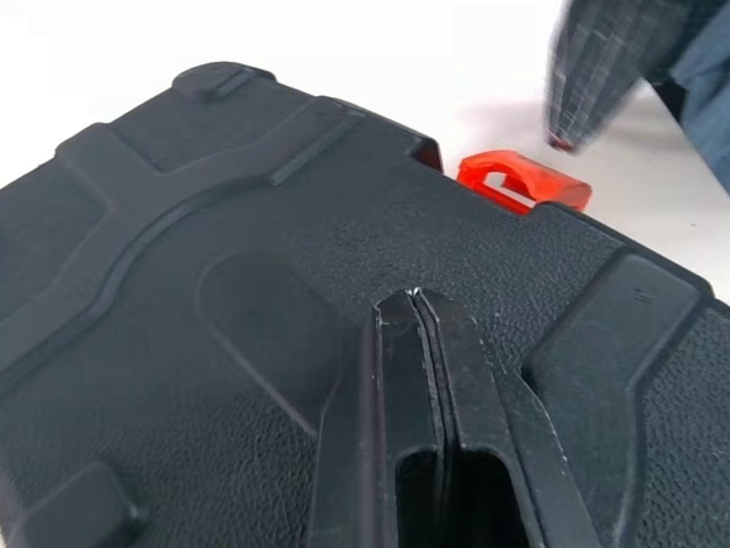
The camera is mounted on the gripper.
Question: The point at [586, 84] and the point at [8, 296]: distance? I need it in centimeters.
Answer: Roughly 16.3cm.

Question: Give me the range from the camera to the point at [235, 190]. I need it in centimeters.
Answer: Around 13.9cm.

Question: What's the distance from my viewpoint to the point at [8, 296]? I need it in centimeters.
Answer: That's 12.9cm.

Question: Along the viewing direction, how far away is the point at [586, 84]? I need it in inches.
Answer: Looks like 5.3in.

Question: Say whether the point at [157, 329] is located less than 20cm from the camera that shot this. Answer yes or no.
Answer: yes

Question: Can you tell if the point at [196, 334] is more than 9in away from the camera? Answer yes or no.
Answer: no

